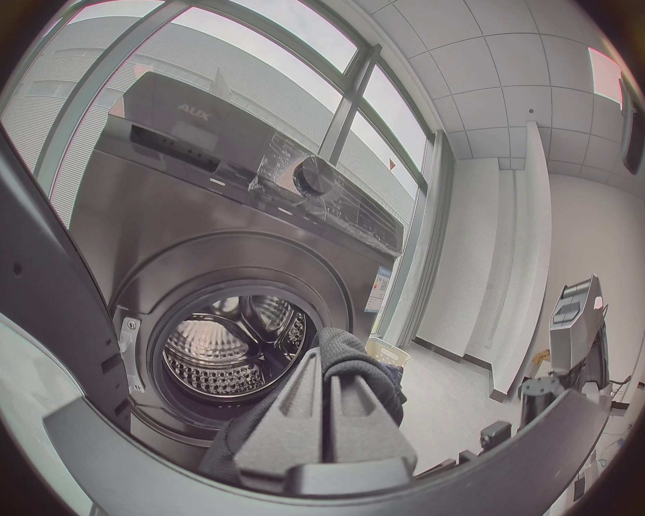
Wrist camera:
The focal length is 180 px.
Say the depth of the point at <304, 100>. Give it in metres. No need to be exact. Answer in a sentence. Looking through the camera, the point at <304, 100> is about 0.97 m away.
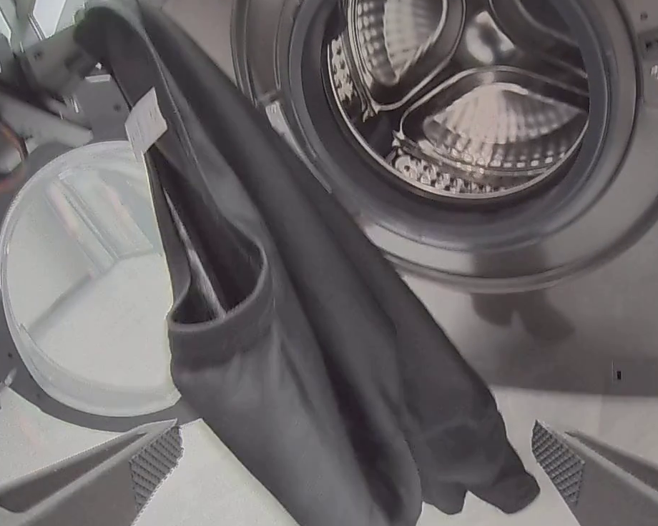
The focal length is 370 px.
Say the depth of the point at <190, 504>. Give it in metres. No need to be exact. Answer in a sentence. Looking through the camera, the point at <190, 504> is about 0.67 m away.
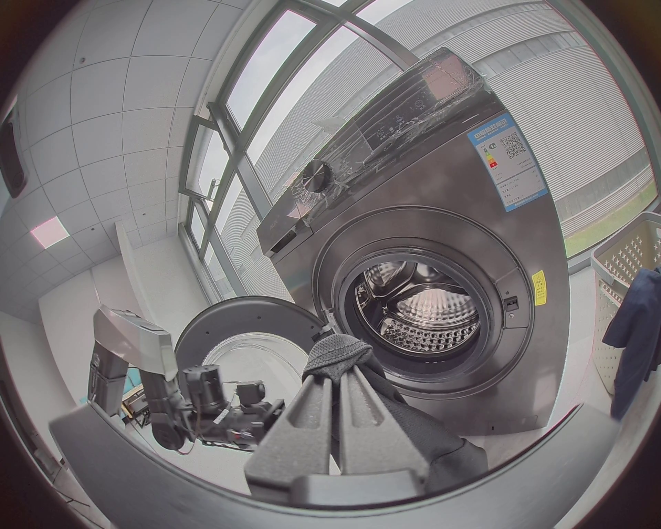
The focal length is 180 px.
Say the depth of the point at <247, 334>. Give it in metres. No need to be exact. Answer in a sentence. Looking through the camera, the point at <247, 334> is about 0.37 m away.
